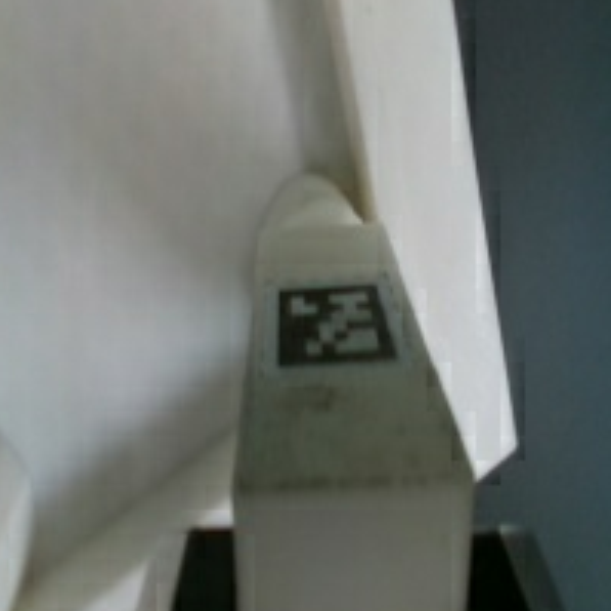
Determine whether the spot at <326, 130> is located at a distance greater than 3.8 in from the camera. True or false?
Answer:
True
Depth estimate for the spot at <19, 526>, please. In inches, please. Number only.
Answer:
5.8
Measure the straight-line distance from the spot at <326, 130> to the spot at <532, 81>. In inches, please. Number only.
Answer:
2.6
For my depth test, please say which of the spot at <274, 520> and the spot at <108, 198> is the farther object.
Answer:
spot at <108, 198>
